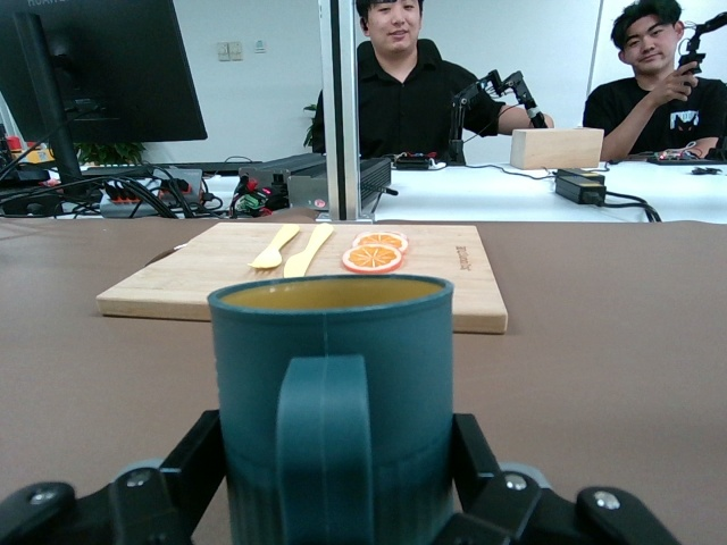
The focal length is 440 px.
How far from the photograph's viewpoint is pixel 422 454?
0.117 meters

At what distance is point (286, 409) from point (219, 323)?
3.4 centimetres

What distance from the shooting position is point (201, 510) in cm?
12.9

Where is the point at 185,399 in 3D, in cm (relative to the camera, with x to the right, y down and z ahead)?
(-10.7, 7.2, 25.9)

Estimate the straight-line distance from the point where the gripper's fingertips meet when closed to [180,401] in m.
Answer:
0.136

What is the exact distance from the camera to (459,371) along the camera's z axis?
27.7 cm

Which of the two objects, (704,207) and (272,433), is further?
(704,207)

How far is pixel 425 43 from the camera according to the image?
4.229 ft

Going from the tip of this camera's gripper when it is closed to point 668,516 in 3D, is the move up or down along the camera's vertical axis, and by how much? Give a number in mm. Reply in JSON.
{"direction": "down", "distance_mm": 35}

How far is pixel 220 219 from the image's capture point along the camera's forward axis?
670mm

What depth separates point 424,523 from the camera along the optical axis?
12.1 cm

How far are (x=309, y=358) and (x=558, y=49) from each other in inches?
121.53

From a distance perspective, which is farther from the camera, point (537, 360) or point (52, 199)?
point (52, 199)

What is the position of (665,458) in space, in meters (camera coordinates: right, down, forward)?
(0.142, 0.086, 0.207)

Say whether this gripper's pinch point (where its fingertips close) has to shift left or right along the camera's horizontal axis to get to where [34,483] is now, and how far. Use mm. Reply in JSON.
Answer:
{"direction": "left", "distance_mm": 144}

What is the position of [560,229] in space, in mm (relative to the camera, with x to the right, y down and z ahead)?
(250, -62, 565)

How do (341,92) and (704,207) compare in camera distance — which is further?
(704,207)

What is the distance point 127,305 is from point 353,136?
353mm

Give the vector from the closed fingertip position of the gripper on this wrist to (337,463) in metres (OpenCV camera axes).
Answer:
(0.004, -0.023, -0.073)

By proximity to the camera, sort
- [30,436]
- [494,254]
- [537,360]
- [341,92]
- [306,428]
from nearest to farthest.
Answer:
1. [306,428]
2. [30,436]
3. [537,360]
4. [494,254]
5. [341,92]

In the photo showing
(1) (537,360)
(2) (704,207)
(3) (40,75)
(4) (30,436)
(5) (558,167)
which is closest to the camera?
(4) (30,436)

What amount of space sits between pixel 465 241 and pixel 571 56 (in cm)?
273.4

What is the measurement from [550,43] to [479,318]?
287.8 cm

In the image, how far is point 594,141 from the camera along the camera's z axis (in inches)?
40.01

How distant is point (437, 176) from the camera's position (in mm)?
1008

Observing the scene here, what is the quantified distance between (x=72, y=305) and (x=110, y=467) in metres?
0.231

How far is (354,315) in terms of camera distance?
10.4 centimetres
